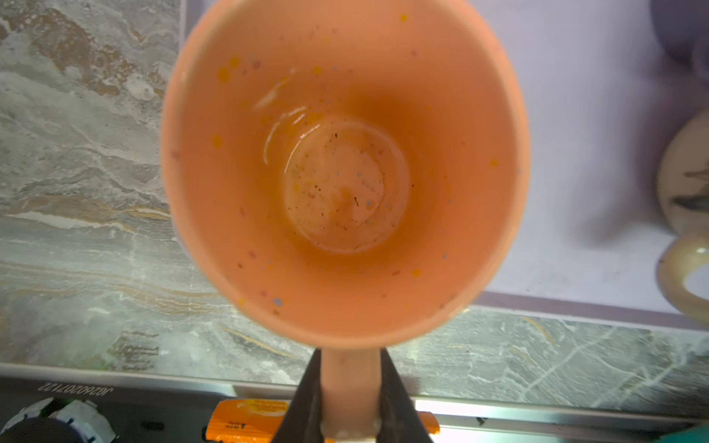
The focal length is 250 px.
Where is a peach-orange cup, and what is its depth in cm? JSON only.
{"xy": [345, 134], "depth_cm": 12.9}
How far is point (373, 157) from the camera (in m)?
0.13
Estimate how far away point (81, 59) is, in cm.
14.8
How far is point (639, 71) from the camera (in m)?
0.15
